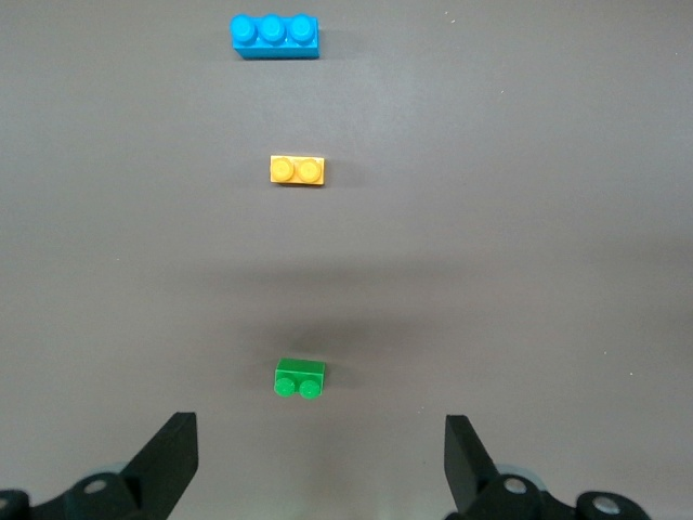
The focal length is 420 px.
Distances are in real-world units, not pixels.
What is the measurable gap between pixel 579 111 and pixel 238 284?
488 millimetres

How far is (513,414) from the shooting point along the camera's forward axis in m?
0.605

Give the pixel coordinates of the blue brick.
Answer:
[275,36]

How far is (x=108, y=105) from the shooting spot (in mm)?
508

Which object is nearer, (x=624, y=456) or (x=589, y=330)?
(x=589, y=330)

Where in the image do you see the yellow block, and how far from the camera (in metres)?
[297, 170], 0.490 metres

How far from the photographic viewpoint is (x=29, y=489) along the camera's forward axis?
0.618 meters

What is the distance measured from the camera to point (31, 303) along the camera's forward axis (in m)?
0.558

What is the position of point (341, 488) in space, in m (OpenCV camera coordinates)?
(-0.012, 0.336, 0.628)

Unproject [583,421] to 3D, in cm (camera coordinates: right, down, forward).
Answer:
(34.2, 23.1, 61.0)

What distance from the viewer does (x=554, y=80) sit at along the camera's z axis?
1.676ft

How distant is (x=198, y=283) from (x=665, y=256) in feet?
2.054

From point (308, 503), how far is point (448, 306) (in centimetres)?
36.9

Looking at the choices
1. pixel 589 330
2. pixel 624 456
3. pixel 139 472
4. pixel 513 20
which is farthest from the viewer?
pixel 624 456

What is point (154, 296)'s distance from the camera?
1.837ft

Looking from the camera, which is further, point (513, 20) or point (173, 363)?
point (173, 363)

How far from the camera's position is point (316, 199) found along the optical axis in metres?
0.537

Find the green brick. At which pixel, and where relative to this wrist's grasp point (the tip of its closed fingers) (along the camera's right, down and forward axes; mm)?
(298, 377), offset (-57, 84, 380)

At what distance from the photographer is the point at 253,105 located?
512mm

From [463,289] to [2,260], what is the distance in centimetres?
61.0
